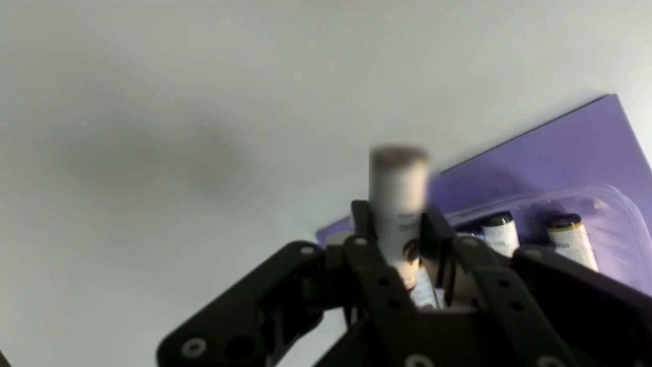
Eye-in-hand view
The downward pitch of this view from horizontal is 77 degrees.
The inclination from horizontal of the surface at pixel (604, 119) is 0 degrees.
